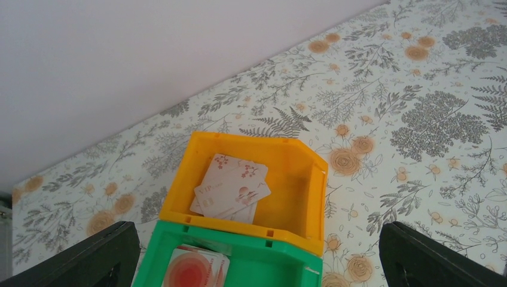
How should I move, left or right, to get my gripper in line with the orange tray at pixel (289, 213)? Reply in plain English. Compared with the jaws, the orange tray at pixel (289, 213) is off to the right.
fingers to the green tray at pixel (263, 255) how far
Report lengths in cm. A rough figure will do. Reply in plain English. The gap between the jaw tips and the green tray at pixel (263, 255) is about 20 centimetres.
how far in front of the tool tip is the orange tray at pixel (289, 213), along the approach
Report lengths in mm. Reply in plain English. The remaining forward travel before the fingers are even with the orange tray at pixel (289, 213) is 200 millimetres.
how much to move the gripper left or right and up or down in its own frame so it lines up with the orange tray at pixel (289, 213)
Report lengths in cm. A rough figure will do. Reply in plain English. To center the orange tray at pixel (289, 213) on the tool axis, the gripper moves 4 centimetres right and 16 centimetres down.
